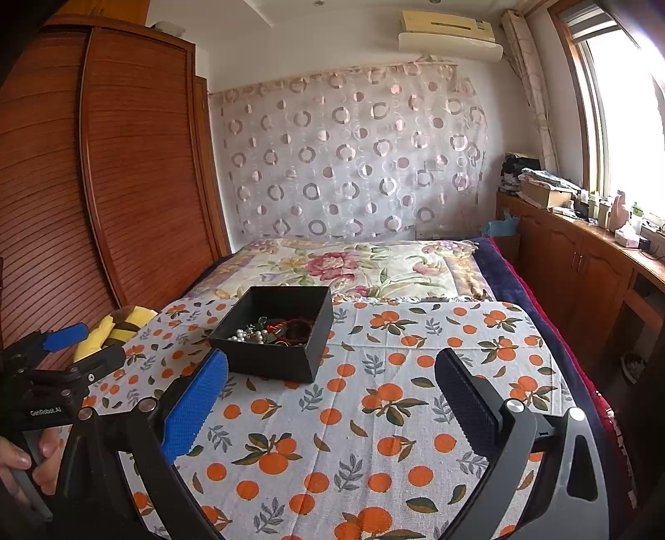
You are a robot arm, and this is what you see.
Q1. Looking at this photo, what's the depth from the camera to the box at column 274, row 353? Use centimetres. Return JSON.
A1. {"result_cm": 26}

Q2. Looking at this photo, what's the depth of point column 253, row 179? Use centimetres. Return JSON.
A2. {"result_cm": 210}

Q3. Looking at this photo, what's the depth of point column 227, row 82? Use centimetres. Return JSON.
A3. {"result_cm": 170}

